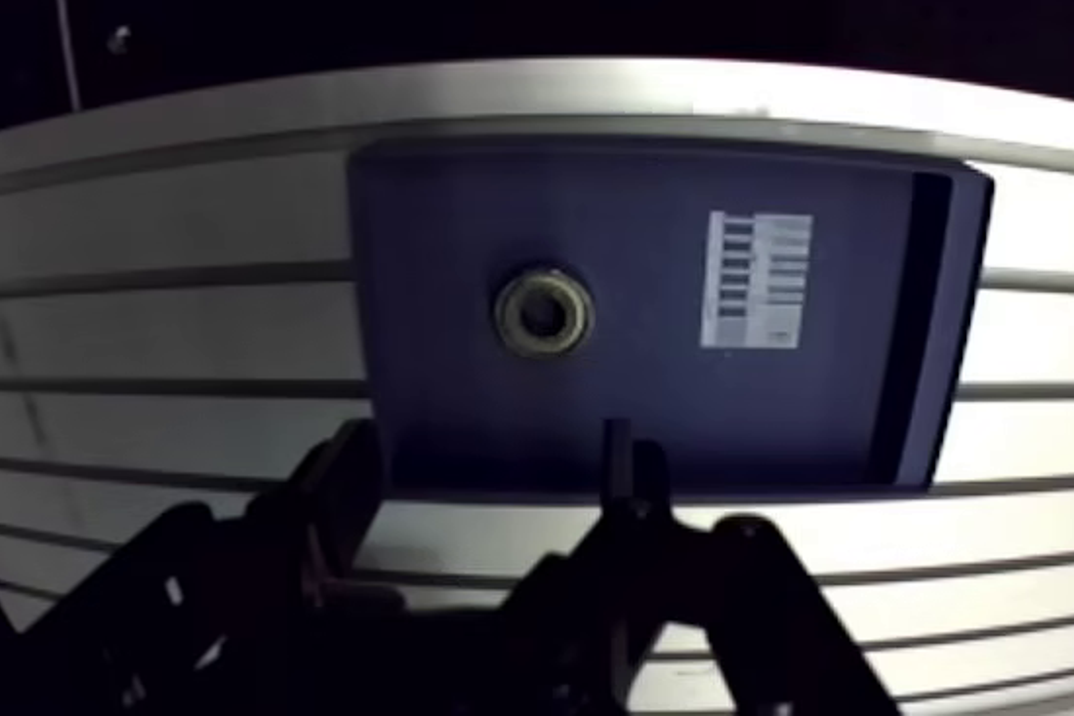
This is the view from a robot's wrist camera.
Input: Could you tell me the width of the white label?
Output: 0.036 meters
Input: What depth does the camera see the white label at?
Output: 0.254 meters
